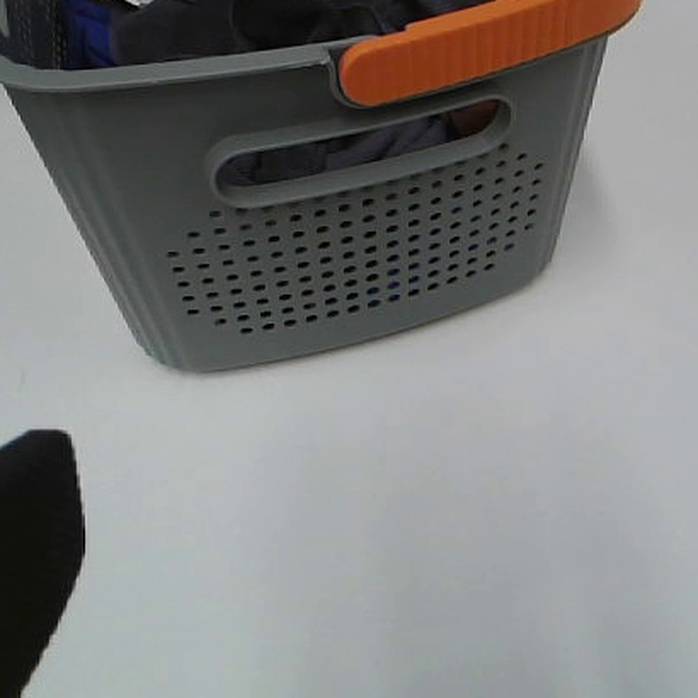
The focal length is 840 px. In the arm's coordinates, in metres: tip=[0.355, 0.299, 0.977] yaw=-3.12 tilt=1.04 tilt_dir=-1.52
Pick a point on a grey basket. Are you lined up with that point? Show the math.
Grey basket: pixel (365, 259)
Spot straight below the gripper: below the picture
Error right in the picture ≈ -0.024 m
Error up in the picture ≈ 0.187 m
Picture right, in the arm's axes = (cos(yaw), sin(yaw)) = (cos(-3.12), sin(-3.12)) = (-1.000, -0.022)
Picture up, in the arm's axes = (-sin(yaw), cos(yaw)) = (0.022, -1.000)
Move = error right * picture right + error up * picture up = -0.024 * (-1.000, -0.022) + 0.187 * (0.022, -1.000) = (0.028, -0.186) m
Target = tip + move = (0.355, 0.299) + (0.028, -0.186) = (0.383, 0.113) m
Length of the move = sqrt(0.028^2 + (-0.186)^2) = 0.188 m
Lined up (within 0.02 m)? 0.188 >= 0.02, so no
